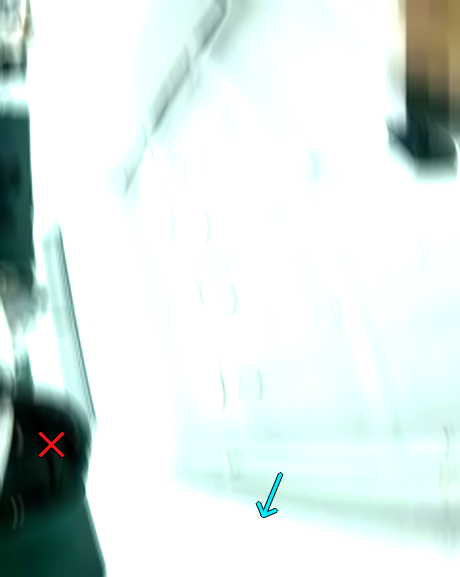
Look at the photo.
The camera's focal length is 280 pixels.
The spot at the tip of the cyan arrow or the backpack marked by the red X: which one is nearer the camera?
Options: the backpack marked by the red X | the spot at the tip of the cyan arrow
the backpack marked by the red X

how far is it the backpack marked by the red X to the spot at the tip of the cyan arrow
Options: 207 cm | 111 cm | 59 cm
207 cm

